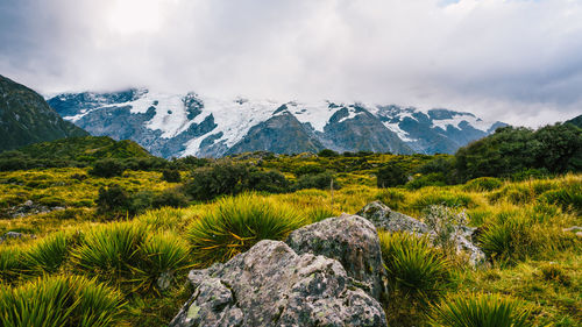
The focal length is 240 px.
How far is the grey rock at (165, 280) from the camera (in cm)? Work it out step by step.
Opposite edges: (165, 271), (165, 289)
Real size ~ 29.1 cm
Size in the image = 289 - 271 = 18 px
Distance from the camera = focal length * real size / size in the image = 240 * 29.1 / 18 = 388.0 cm
